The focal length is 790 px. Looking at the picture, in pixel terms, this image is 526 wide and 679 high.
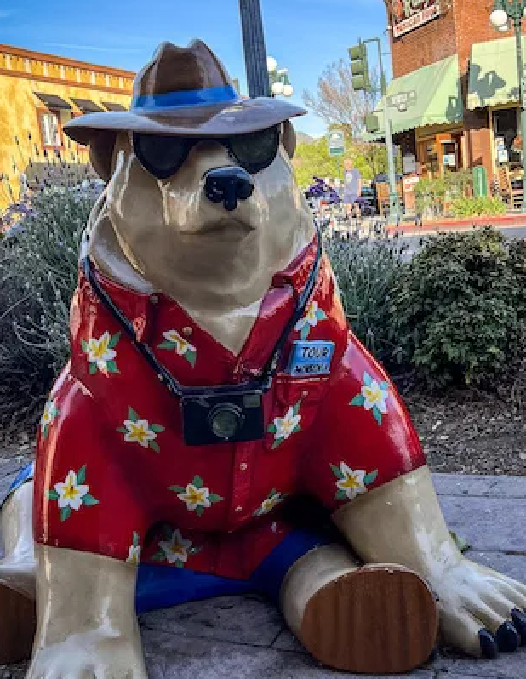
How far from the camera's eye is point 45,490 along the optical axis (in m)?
1.77

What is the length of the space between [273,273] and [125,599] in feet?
2.60

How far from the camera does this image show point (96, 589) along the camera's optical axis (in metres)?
1.74

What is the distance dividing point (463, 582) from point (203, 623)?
26.6 inches

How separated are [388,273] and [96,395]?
2.75m

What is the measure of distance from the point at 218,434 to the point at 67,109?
92.6 feet

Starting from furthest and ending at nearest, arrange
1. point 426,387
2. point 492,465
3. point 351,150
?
point 351,150 > point 426,387 > point 492,465

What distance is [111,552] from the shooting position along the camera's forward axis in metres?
1.75

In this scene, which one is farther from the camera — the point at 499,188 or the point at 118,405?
the point at 499,188

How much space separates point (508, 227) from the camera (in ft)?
44.1

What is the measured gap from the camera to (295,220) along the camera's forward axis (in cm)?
170

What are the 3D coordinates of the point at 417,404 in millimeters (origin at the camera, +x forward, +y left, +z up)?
(3796, -752, -314)

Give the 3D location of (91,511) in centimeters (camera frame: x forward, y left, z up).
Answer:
(174, 37, -37)

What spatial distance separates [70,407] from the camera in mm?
1775

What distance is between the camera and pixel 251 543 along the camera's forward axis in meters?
2.04

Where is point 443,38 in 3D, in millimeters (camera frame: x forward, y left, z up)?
(19622, -4577, 7645)

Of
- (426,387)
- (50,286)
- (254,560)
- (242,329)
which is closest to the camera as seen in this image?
(242,329)

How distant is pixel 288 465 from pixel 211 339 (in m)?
0.42

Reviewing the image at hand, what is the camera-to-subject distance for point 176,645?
6.34 feet

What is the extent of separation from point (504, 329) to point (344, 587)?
2170mm

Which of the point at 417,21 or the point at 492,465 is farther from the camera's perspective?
the point at 417,21

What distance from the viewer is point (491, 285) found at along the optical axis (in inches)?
144

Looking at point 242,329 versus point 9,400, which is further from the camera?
point 9,400
